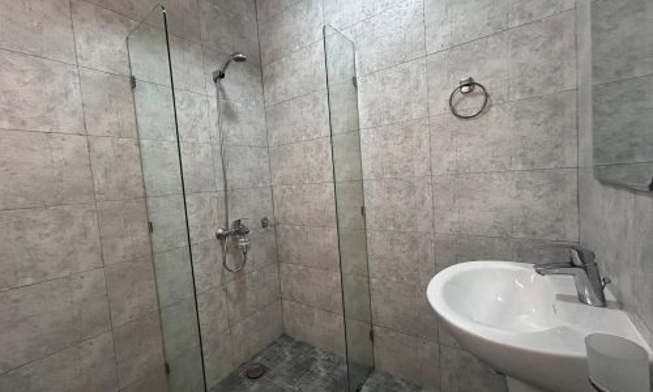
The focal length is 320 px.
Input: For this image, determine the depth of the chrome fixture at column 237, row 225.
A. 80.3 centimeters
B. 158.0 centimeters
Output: B
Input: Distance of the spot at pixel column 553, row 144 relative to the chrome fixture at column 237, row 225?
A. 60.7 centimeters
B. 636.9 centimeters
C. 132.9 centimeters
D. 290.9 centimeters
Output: C
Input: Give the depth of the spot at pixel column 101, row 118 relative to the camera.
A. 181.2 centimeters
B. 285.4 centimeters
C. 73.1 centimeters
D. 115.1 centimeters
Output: D
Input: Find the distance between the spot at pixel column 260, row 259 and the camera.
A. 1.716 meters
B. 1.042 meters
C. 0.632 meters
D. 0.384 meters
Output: A
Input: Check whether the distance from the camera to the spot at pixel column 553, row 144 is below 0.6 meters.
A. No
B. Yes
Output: A
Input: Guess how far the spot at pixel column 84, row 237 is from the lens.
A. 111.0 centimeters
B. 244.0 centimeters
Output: A
